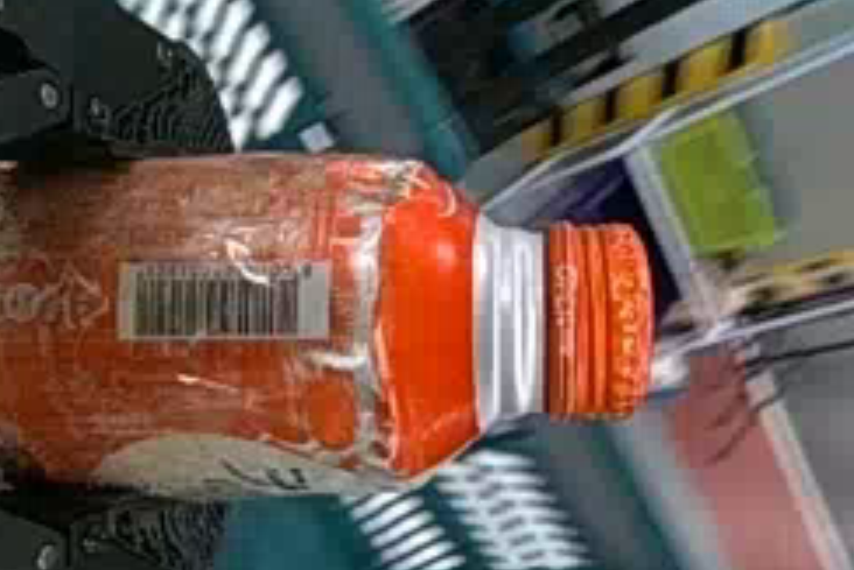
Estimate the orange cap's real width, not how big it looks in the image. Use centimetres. 1.9 centimetres
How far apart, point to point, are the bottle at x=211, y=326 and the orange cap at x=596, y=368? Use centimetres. 7.0 centimetres
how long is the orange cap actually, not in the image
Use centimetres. 3.7 centimetres
